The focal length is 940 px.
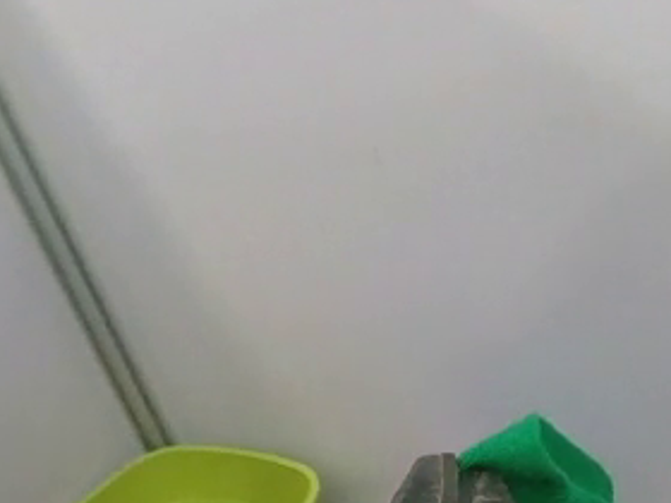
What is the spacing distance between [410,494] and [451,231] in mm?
637

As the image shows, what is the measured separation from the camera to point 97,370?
1054mm

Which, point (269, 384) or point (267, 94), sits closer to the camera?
point (267, 94)

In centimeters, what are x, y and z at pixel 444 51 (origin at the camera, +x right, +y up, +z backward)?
(7.9, 14.1, -68.4)

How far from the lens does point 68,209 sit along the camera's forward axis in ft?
3.247

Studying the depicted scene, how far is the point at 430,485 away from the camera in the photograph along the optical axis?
125mm

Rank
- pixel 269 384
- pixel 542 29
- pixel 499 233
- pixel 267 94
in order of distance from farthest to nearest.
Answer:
pixel 269 384, pixel 267 94, pixel 499 233, pixel 542 29

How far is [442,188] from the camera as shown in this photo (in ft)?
2.416

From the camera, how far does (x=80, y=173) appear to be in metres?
0.955

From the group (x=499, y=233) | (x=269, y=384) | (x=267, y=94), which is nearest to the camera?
(x=499, y=233)

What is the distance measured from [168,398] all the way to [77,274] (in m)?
0.164

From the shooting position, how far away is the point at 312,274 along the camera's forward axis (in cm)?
85.2

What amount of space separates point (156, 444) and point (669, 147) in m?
0.701

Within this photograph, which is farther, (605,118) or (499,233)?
(499,233)

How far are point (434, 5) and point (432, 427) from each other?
383 millimetres

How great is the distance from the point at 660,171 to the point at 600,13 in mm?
112

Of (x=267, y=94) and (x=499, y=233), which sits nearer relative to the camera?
(x=499, y=233)

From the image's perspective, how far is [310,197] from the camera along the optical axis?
2.668 feet

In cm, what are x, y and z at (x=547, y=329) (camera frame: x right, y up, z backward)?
(17.1, -6.2, -74.2)

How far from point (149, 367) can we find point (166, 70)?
0.355 meters

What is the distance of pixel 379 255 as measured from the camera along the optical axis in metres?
0.800

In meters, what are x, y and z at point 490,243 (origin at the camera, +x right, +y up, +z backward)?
(0.122, 0.007, -0.736)

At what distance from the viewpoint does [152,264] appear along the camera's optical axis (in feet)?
3.157
